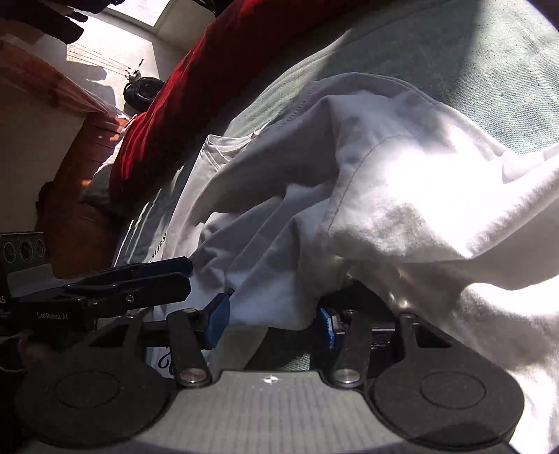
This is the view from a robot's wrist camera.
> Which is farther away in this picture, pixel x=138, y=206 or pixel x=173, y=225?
pixel x=138, y=206
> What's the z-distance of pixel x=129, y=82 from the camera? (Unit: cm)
154.9
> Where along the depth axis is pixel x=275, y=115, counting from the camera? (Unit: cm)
28.5
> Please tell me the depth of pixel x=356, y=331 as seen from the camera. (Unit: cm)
8.0
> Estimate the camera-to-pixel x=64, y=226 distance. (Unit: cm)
116.2
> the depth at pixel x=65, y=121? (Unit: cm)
121.0
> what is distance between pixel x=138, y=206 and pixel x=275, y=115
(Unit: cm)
93.2
